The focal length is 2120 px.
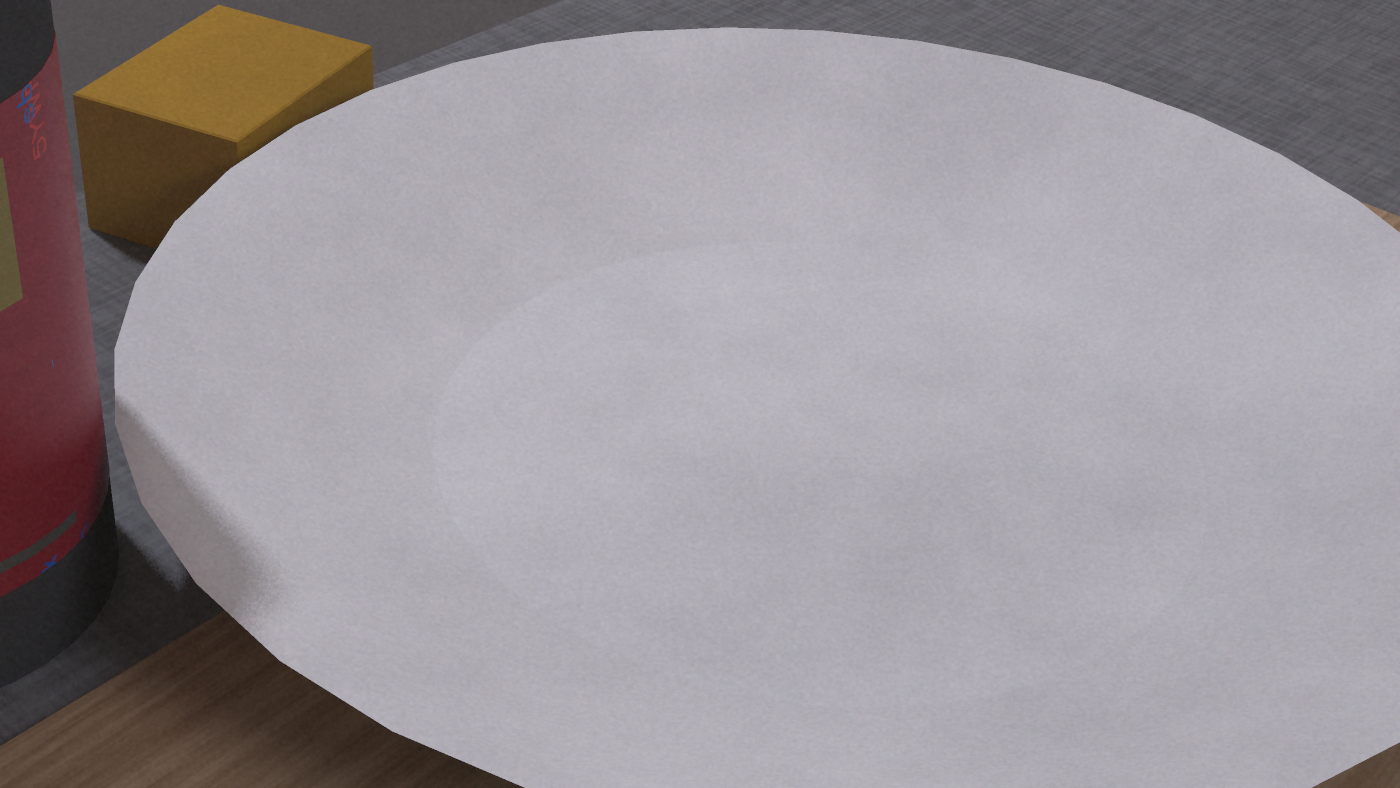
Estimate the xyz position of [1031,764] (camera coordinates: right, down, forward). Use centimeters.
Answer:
(4.1, 4.6, 26.3)

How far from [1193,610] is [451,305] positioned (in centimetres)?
13.1

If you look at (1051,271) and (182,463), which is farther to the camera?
(1051,271)

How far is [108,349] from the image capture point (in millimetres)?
349

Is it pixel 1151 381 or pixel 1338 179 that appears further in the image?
pixel 1338 179

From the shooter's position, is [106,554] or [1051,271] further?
[1051,271]

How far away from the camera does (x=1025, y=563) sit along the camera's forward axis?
310mm

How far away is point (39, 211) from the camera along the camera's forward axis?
10.12 inches

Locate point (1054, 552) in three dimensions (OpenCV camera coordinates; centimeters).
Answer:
(5.2, 2.3, 31.2)

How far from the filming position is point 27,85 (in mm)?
249

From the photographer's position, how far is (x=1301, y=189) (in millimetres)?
368

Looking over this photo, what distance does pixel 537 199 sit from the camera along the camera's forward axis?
375 mm

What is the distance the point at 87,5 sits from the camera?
1954 millimetres

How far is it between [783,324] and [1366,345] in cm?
9.5

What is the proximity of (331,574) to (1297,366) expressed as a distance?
6.34 inches

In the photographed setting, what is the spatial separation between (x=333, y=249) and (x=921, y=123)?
115 millimetres

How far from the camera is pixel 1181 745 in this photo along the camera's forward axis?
26.3cm
